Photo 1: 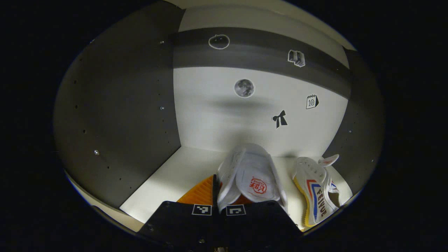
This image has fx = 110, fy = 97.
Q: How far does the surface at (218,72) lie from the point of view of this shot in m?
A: 0.188m
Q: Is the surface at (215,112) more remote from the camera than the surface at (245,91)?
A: Yes
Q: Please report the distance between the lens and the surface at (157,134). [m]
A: 0.202m
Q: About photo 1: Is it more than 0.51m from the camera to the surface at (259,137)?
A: No
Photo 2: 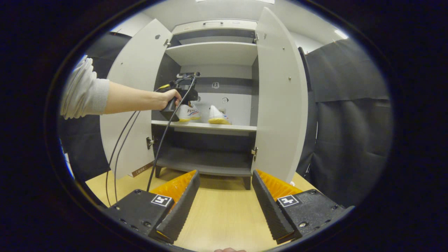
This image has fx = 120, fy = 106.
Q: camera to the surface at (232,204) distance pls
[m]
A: 0.333m
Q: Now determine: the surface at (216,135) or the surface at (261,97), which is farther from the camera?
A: The surface at (216,135)
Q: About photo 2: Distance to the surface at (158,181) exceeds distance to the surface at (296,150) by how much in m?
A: 0.259m
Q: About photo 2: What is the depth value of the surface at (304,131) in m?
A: 0.143m
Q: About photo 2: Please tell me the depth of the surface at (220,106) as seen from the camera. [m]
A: 0.667m
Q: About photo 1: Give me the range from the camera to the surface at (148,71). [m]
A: 0.137m
